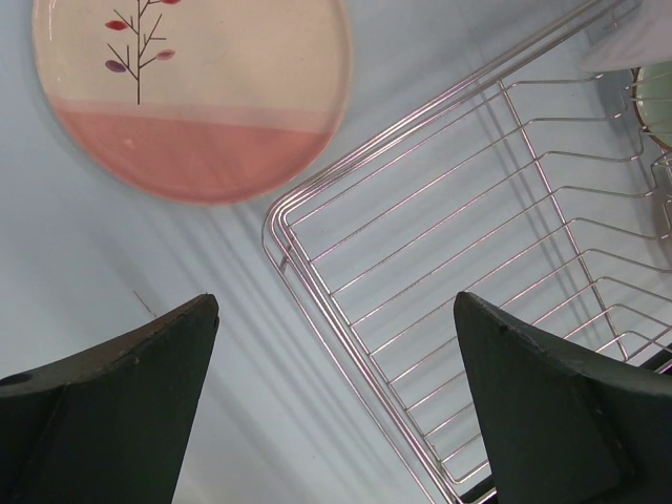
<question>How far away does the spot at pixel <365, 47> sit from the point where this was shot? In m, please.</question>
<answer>0.311 meters or so.</answer>
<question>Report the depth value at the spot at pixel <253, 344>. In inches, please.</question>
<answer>Close to 12.9 inches.</answer>
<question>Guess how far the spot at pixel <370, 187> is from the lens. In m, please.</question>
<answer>Close to 0.327 meters.</answer>
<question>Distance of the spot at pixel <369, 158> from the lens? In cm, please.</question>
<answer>It's about 32.4 centimeters away.</answer>
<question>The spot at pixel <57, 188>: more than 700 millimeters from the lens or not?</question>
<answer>no</answer>
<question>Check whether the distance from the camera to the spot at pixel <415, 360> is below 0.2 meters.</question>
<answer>no</answer>
